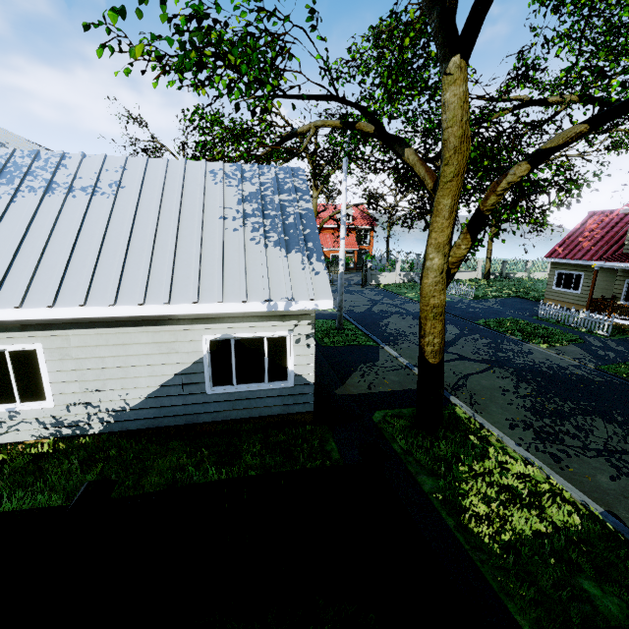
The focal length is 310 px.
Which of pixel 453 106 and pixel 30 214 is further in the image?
pixel 30 214

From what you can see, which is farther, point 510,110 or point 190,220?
point 510,110

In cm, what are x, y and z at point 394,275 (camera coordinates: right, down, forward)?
(851, -412, 3341)

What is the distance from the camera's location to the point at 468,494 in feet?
19.3

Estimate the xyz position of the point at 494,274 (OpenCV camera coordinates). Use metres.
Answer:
(20.63, -4.55, 35.97)

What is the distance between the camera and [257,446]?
675cm

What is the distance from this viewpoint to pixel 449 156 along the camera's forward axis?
592cm

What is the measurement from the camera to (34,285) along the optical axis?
19.2 ft

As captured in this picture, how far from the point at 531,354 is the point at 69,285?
16002mm

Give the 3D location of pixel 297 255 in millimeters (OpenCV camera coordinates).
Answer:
(-402, -1391, 7355)

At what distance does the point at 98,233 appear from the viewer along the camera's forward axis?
22.0 ft

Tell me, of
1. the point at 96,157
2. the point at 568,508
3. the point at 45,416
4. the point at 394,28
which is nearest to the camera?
the point at 568,508

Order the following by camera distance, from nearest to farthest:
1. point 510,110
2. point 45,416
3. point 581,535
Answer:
1. point 581,535
2. point 45,416
3. point 510,110

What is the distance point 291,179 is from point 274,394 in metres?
5.87

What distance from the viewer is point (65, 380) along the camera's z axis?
21.2 feet

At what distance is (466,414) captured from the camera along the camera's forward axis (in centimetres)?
881

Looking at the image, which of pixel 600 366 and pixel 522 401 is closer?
pixel 522 401

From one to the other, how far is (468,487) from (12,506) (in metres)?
7.81

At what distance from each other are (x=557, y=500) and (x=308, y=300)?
6.05 m

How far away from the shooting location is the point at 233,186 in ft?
27.4

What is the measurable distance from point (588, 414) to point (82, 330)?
1286cm

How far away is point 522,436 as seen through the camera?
782cm

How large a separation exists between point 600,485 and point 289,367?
6801mm
